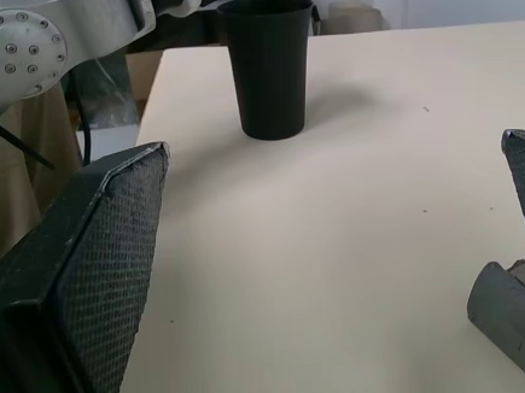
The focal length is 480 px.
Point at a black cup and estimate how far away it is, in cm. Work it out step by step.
Position in the image: (263, 74)
Opposite edges: (232, 68), (305, 68)
Apparent size = 305 - 232 = 73 px
Actual size ≈ 6.2 cm
Depth = focal length * actual size / apparent size = 480 * 6.2 / 73 = 40.8 cm
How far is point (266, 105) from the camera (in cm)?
41.0
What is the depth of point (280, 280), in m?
0.272
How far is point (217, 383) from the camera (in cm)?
21.5
